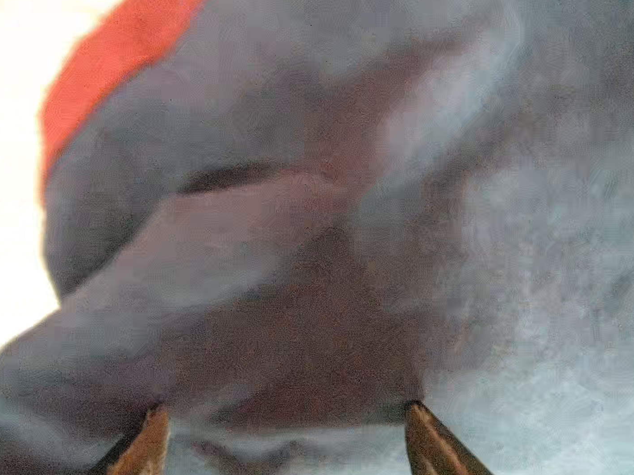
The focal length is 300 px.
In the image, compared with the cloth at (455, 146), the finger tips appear lower.
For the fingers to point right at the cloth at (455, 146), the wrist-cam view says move up.
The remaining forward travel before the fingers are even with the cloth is 27 millimetres.
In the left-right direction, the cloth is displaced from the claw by 49 millimetres right.
